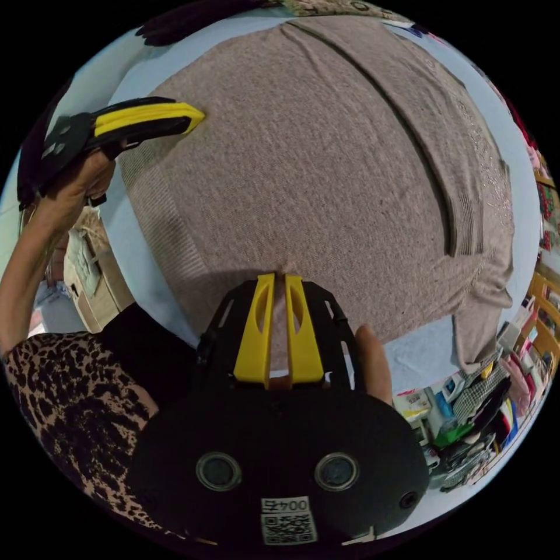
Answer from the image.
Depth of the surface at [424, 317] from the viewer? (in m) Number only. 0.16
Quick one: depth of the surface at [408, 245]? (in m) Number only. 0.13
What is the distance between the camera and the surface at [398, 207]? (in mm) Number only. 121
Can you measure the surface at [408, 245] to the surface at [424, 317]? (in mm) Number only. 102
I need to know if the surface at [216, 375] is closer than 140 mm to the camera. yes
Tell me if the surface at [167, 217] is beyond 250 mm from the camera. no
